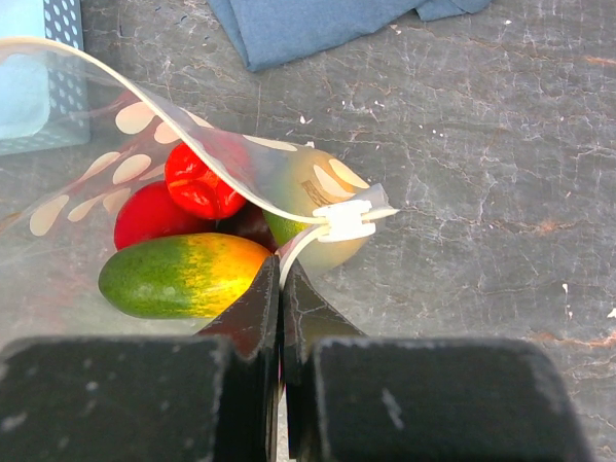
Is the red fruit at <148, 215> positioned to the right of the end effector?
A) No
B) Yes
Answer: A
in the photo, which way should the gripper shift sideways to get out of the way of the red pepper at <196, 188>?
A) right
B) left
Answer: A
